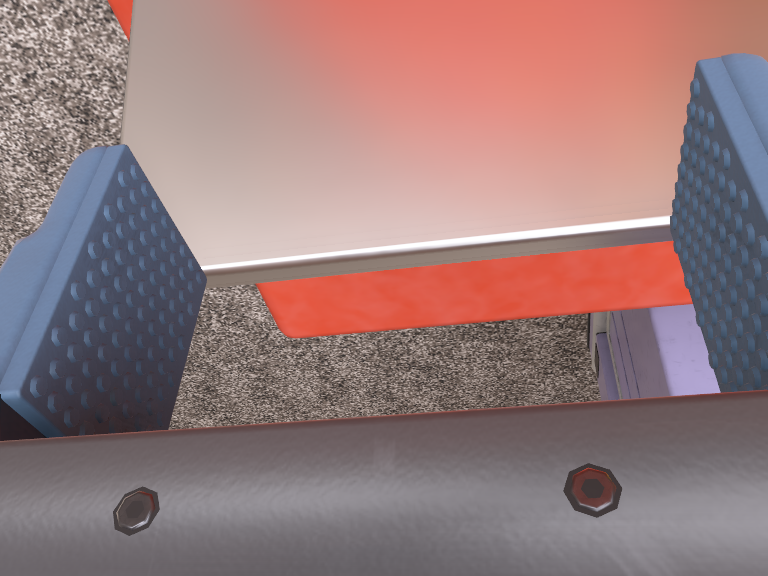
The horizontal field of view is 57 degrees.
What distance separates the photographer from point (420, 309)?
0.57 m

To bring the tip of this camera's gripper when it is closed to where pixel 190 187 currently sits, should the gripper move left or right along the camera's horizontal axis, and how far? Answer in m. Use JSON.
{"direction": "left", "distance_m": 0.066}

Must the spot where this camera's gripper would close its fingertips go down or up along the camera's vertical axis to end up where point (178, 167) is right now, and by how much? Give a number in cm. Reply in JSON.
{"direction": "up", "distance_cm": 2.0}

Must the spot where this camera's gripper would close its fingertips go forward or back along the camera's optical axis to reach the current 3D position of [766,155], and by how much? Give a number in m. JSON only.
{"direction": "back", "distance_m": 0.038}

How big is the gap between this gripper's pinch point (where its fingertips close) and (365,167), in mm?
83

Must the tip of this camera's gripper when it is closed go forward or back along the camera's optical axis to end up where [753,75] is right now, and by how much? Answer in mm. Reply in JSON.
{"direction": "back", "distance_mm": 29}

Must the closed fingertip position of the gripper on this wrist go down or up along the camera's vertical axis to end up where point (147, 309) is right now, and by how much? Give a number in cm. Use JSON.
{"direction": "down", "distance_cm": 2.3}

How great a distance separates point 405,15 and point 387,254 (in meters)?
0.08

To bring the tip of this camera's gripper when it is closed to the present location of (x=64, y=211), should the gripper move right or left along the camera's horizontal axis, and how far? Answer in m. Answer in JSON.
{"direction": "left", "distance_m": 0.056}

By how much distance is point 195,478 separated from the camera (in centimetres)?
6.9

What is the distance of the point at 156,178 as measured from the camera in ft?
0.74

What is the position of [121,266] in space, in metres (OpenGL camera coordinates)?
(-0.044, 0.004, -0.118)

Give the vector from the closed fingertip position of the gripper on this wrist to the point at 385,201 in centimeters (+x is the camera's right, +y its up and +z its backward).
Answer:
(-0.4, 0.7, -7.6)

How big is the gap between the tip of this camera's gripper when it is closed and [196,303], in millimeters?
51

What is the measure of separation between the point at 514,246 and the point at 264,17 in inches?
4.61

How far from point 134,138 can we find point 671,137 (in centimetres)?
16.7

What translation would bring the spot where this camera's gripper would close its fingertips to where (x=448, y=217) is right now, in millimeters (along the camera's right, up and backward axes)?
(14, 1, -71)

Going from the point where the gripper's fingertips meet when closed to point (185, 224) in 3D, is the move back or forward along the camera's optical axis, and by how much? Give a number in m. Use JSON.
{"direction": "forward", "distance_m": 0.088}

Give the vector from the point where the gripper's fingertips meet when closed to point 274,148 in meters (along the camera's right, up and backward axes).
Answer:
(-0.039, 0.025, -0.090)

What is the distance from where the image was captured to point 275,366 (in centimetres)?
195.0
